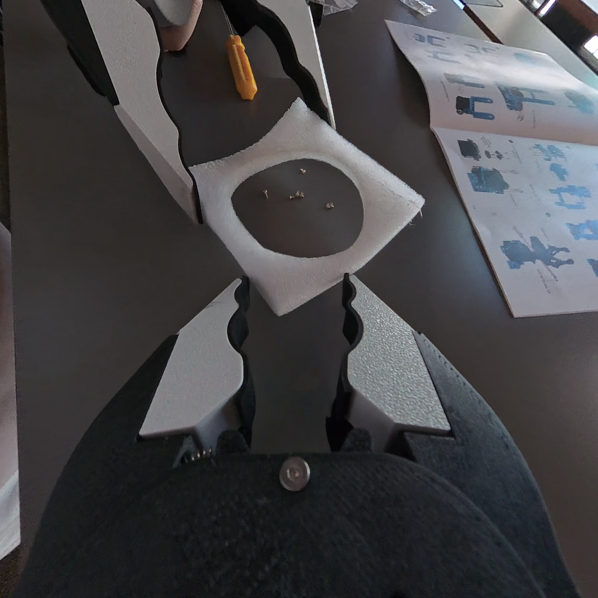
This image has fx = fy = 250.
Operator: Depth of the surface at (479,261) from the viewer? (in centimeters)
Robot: Around 20.8 cm.
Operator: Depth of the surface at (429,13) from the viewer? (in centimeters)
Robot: Around 36.3 cm.
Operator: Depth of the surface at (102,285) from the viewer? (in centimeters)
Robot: Around 14.5 cm.
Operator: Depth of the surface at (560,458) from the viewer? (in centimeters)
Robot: Around 15.9 cm.
